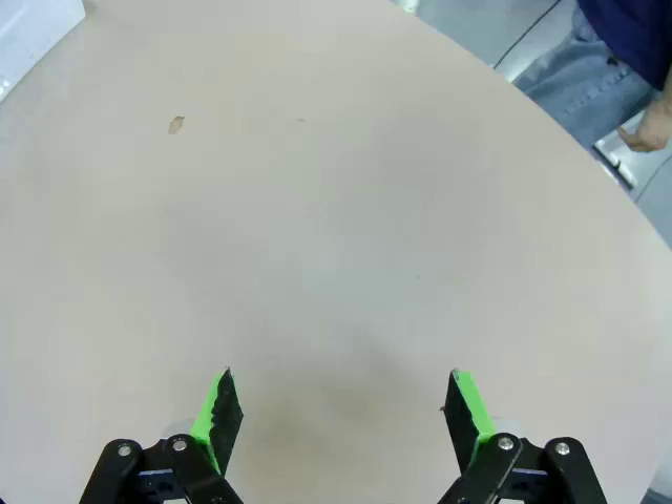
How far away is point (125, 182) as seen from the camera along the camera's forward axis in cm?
24.7

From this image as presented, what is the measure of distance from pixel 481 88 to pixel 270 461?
0.349 m

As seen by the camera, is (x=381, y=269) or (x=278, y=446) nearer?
(x=278, y=446)

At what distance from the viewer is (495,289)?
0.890 ft

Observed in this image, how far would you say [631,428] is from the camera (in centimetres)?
26.9

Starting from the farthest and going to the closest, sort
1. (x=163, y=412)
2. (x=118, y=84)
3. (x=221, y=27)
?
(x=221, y=27) → (x=118, y=84) → (x=163, y=412)

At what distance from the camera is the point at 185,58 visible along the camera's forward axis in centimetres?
27.2

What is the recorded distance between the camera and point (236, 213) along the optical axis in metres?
0.255

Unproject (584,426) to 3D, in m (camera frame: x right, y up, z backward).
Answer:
(0.215, -0.140, -0.262)

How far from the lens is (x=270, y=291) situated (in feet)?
0.816

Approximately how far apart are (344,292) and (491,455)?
0.559ft

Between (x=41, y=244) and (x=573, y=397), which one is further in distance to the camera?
(x=573, y=397)

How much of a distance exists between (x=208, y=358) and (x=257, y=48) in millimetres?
249

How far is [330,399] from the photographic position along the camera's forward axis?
241 mm

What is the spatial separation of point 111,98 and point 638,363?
538 millimetres

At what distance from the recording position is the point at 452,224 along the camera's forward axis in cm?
27.6

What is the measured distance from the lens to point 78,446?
0.683 feet

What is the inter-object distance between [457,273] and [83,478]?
0.318m

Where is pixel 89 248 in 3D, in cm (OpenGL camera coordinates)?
(-17.8, 1.3, -23.5)

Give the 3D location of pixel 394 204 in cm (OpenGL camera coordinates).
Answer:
(4.1, 4.5, -27.2)

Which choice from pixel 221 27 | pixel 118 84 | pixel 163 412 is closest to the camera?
pixel 163 412

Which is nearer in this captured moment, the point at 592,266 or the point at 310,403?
the point at 310,403

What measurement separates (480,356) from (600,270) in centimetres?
15.1
